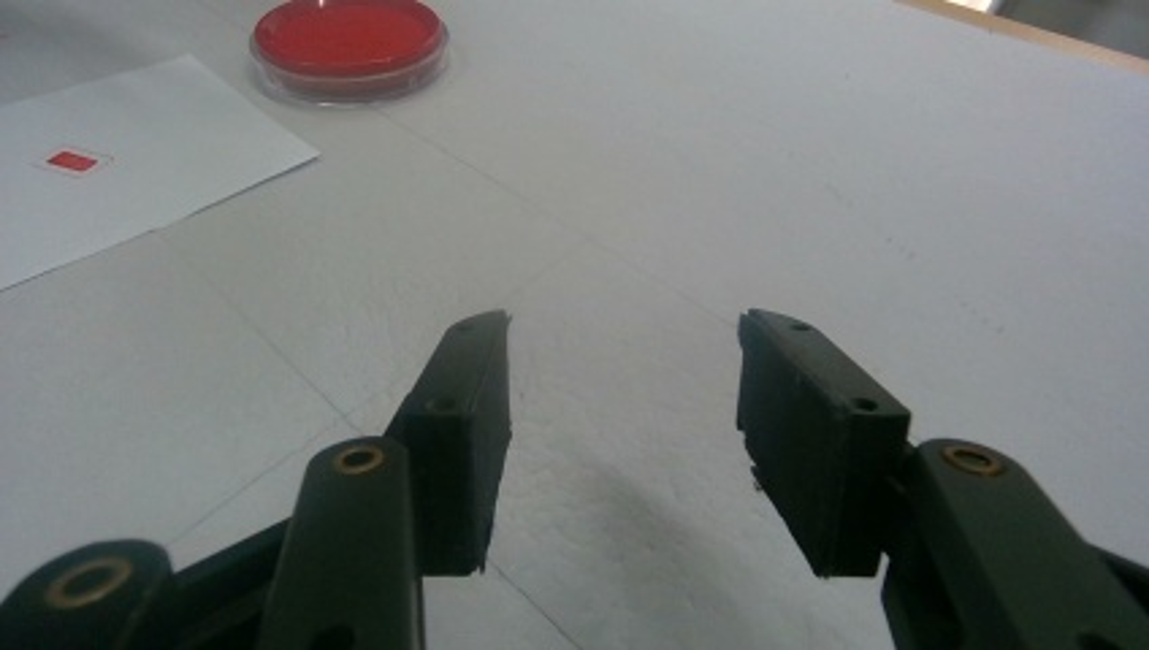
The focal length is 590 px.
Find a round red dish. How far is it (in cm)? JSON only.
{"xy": [340, 50], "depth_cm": 23.5}
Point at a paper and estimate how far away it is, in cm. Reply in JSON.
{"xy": [134, 147], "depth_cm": 20.6}
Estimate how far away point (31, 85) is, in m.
0.228
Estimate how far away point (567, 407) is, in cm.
14.7
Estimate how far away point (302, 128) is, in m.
0.220
